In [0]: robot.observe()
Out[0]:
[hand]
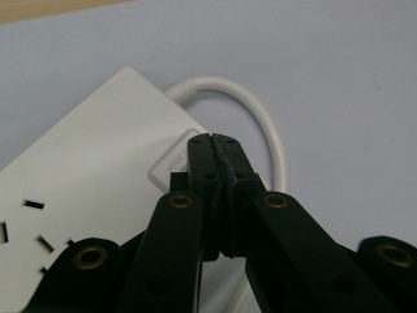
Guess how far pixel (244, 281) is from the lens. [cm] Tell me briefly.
It's roughly 12.9 centimetres from the lens.

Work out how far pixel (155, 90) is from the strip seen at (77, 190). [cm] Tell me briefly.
That's roughly 5.4 centimetres.

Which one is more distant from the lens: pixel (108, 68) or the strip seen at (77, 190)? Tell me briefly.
The more distant is pixel (108, 68).

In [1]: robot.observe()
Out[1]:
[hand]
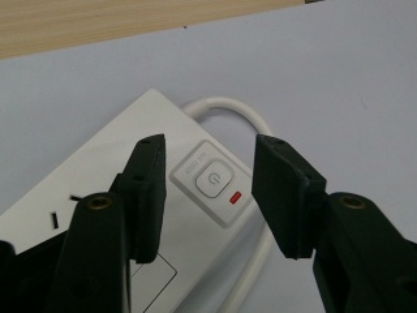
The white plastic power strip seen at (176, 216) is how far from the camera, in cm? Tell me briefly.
Depth: 13.3 centimetres.

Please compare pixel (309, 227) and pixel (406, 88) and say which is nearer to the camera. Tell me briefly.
Closer: pixel (309, 227)

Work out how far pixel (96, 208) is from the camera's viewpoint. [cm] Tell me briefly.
6.9 centimetres from the camera.

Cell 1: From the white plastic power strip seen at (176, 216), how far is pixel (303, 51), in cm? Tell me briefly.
Somewhere around 15.4 centimetres.

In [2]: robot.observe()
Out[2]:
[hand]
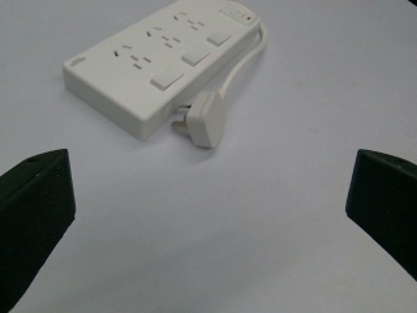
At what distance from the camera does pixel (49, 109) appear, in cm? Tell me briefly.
21.5 centimetres or so.

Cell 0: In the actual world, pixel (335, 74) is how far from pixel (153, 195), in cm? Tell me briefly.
My estimate is 13.1 centimetres.

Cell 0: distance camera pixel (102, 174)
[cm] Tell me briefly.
Close to 11.0 centimetres.

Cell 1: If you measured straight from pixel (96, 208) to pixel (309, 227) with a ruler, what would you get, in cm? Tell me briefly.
That's roughly 5.6 centimetres.

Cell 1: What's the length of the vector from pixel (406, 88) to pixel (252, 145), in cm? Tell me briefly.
Just about 12.6 centimetres.

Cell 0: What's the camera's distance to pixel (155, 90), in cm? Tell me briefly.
It's about 12.5 centimetres away.

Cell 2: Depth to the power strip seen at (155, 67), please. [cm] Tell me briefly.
Approximately 23.8 centimetres.

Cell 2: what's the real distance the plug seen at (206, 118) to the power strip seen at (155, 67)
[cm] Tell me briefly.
Estimated: 7.3 centimetres.

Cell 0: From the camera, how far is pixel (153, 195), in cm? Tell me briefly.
I'd say 11.1 centimetres.

